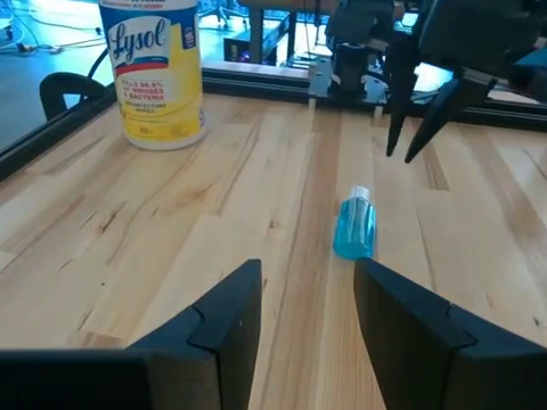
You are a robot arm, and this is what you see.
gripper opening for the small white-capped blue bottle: 35 mm
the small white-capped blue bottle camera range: 342 mm
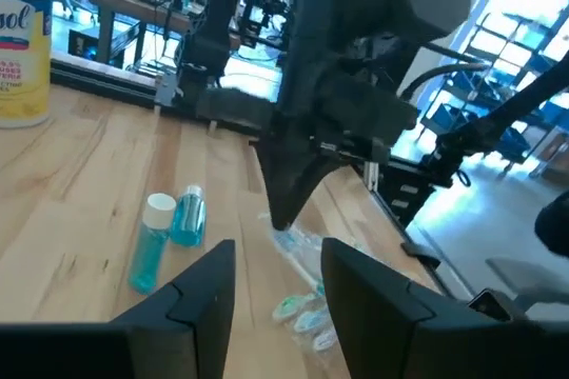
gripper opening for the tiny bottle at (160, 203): 23 mm
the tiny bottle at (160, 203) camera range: 264 mm
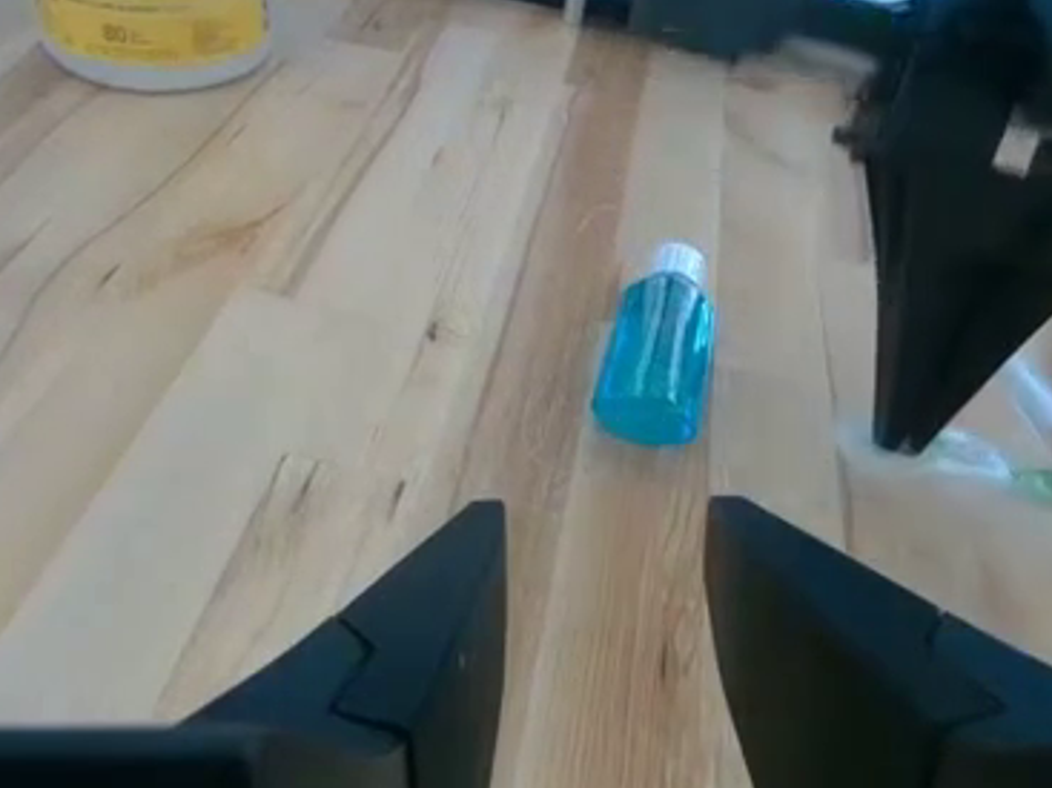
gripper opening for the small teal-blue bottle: 35 mm
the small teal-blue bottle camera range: 317 mm
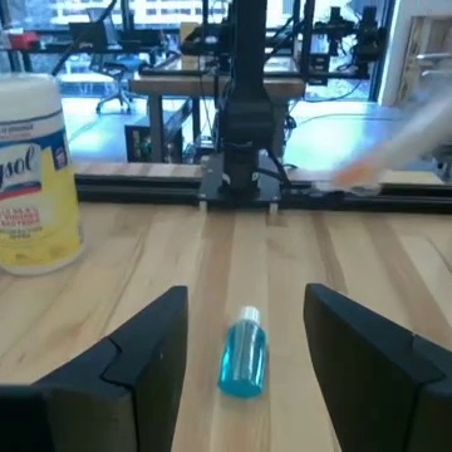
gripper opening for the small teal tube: 35 mm
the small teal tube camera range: 324 mm
